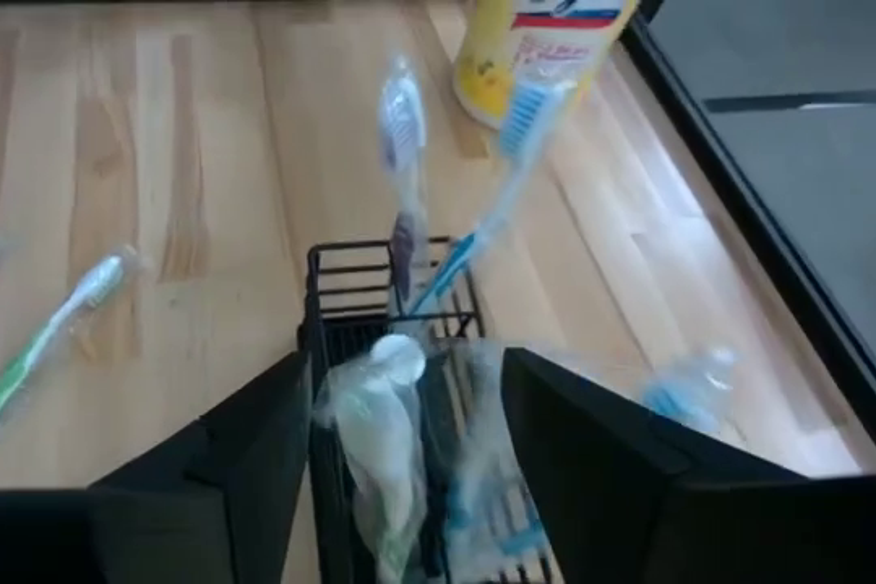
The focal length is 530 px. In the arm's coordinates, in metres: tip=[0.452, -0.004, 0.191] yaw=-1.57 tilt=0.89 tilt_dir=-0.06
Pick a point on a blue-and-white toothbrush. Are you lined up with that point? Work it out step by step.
Blue-and-white toothbrush: pixel (537, 96)
Going straight down, the gripper lands at: (357, 511)
Error right in the picture ≈ 0.048 m
Error up in the picture ≈ 0.106 m
Picture right, in the arm's axes = (cos(yaw), sin(yaw)) = (cos(-1.57), sin(-1.57)) = (0.001, -1.000)
Picture up, in the arm's axes = (-sin(yaw), cos(yaw)) = (1.000, 0.001)
Move = error right × picture right + error up × picture up = 0.048 × (0.001, -1.000) + 0.106 × (1.000, 0.001) = (0.106, -0.048) m
Target = tip + move = (0.452, -0.004) + (0.106, -0.048) = (0.558, -0.052) m
Length of the move = √(0.106² + (-0.048)²) = 0.116 m
Lined up (within 0.02 m)? 0.116 ≥ 0.02, so no
